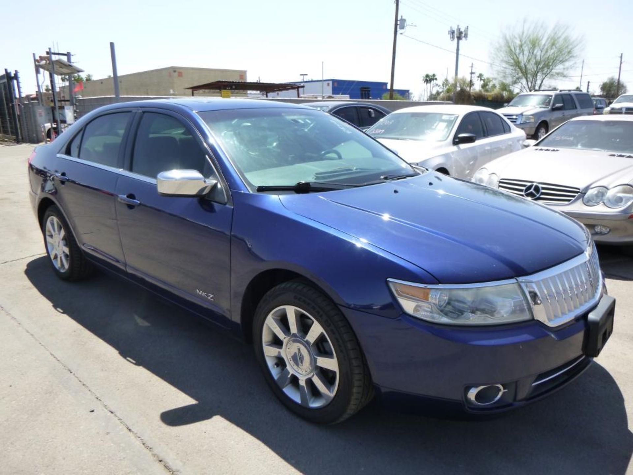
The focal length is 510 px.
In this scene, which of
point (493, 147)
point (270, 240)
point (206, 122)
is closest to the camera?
point (270, 240)

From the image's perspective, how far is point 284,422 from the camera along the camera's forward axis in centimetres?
271

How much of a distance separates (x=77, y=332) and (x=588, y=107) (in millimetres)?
18758

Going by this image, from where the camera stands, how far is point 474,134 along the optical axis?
818 cm

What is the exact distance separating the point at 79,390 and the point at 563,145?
6406 mm

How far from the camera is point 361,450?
8.14ft

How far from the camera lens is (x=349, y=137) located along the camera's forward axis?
153 inches

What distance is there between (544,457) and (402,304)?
3.50 feet

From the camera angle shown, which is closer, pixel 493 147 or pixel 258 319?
pixel 258 319

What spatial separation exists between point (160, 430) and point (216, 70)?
50583 mm

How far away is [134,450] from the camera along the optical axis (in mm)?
2504

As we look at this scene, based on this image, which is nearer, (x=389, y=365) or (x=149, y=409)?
(x=389, y=365)

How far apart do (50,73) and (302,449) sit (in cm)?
1777

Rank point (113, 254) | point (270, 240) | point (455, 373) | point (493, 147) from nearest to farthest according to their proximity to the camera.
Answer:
point (455, 373)
point (270, 240)
point (113, 254)
point (493, 147)

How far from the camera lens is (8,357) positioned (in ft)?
11.2

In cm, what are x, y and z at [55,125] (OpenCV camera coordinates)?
(-989, -426, 1931)

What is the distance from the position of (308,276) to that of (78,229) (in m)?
2.70

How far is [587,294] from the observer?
8.35ft

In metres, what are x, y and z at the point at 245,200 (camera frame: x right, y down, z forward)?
(-0.40, -0.21, 2.83)

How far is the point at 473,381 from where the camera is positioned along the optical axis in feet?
7.04

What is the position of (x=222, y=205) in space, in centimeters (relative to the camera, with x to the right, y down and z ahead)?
(-54, -18, 293)

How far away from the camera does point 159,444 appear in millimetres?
2543
